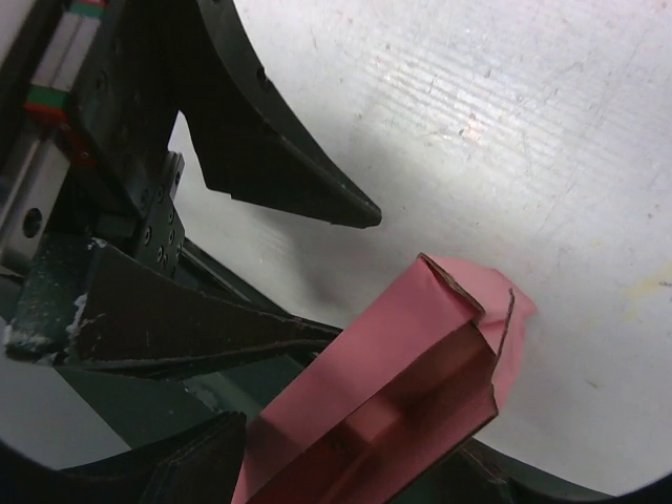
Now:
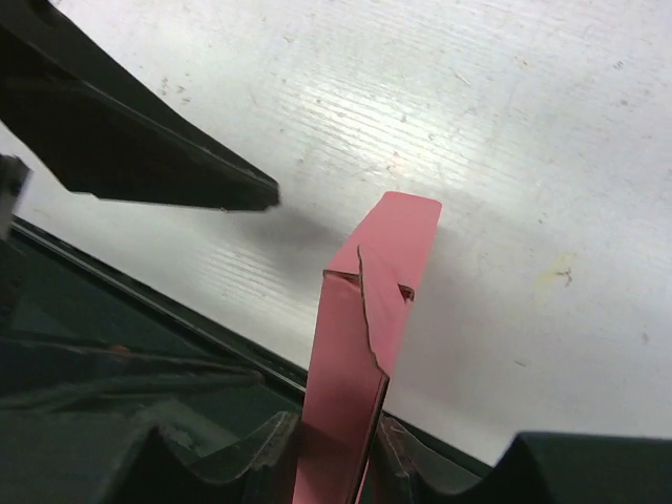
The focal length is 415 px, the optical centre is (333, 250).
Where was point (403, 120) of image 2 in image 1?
[487, 74]
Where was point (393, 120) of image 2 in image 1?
[474, 74]
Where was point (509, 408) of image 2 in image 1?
[571, 435]
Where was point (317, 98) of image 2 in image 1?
[386, 43]
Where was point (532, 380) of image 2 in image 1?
[606, 407]
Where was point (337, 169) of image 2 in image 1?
[400, 129]
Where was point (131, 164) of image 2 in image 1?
moved
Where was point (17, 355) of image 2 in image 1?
on the gripper
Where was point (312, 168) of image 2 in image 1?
[371, 126]
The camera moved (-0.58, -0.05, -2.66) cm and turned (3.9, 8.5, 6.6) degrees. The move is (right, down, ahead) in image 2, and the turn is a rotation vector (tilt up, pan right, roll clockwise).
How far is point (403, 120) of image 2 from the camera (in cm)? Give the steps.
In image 1: (487, 74)
Lens distortion: small
Without the rotation = (487, 74) rotated by (-3.9, -8.5, -6.6) degrees = (399, 100)
Disparity in y = 100 − 120 = -20 px
Pixels from centre = 100 − 250 = -150 px
Depth = (focal length × move down − pixels from centre × move ahead) ÷ disparity = (415 × (-0.05) − (-150) × (-2.66)) ÷ (-20) = (-20.75 − 399) ÷ (-20) = -419.75 ÷ (-20) = 21.0 cm
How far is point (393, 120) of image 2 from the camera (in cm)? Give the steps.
In image 1: (474, 74)
Lens distortion: small
Without the rotation = (474, 74) rotated by (-3.9, -8.5, -6.6) degrees = (388, 101)
Disparity in y = 101 − 120 = -19 px
Pixels from centre = 101 − 250 = -149 px
Depth = (focal length × move down − pixels from centre × move ahead) ÷ disparity = (415 × (-0.05) − (-149) × (-2.66)) ÷ (-19) = (-20.75 − 396.34) ÷ (-19) = -417.09 ÷ (-19) = 22.0 cm
